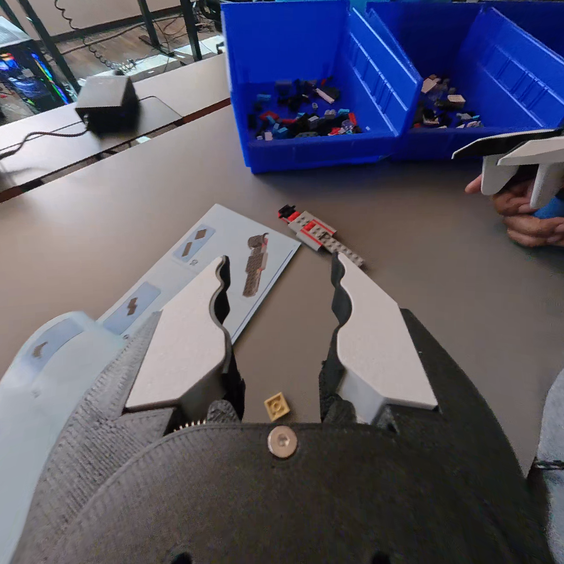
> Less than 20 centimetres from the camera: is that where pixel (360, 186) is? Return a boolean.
false
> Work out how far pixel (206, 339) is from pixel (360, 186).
32.8 centimetres
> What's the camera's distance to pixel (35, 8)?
222.8 centimetres
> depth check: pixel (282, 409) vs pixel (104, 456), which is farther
pixel (282, 409)
